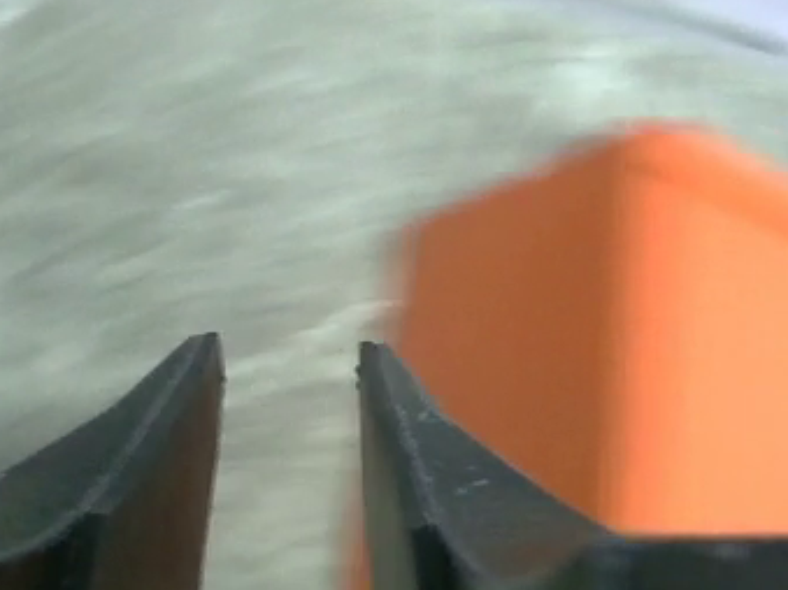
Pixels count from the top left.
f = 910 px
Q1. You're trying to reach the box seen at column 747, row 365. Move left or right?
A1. right

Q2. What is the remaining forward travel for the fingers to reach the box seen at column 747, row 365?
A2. 6 centimeters

